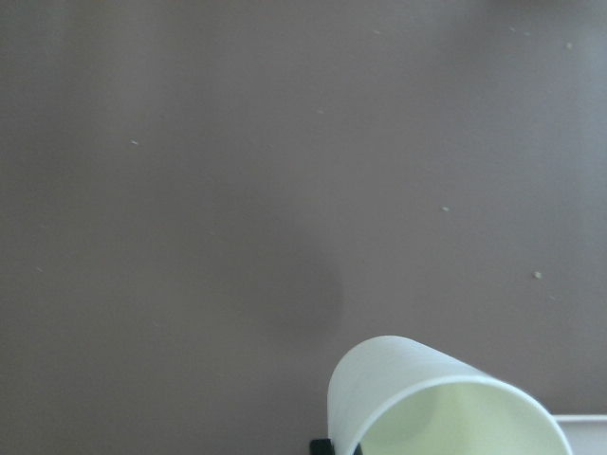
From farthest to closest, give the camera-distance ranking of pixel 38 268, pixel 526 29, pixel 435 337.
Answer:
pixel 526 29
pixel 435 337
pixel 38 268

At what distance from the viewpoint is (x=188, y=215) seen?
0.883 feet

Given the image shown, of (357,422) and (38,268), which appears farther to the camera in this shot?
(38,268)

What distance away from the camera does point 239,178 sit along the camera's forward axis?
0.276 m

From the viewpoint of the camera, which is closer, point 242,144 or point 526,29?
point 242,144

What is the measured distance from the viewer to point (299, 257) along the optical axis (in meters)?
0.278

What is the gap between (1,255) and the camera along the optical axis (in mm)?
252

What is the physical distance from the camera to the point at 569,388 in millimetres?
298

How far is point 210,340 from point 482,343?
0.176 metres

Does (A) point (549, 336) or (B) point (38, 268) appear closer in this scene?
(B) point (38, 268)

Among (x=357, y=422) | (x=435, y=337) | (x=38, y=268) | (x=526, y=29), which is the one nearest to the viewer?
(x=357, y=422)

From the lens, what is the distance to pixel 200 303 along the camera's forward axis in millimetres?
266

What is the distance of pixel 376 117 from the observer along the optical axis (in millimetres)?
293

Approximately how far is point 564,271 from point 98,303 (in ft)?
0.998

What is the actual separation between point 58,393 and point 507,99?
1.125ft

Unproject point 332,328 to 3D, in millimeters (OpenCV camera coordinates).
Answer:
(18, 62, 277)

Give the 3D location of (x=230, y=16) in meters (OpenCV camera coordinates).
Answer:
(-0.047, -0.137, 0.283)

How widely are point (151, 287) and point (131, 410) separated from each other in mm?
72

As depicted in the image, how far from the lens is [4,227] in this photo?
25.3cm

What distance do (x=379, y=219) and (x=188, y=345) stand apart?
14.3 centimetres

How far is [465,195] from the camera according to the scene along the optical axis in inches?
11.73

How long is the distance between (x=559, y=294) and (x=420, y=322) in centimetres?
10.2

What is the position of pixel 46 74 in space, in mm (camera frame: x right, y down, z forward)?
(-154, -93, 263)
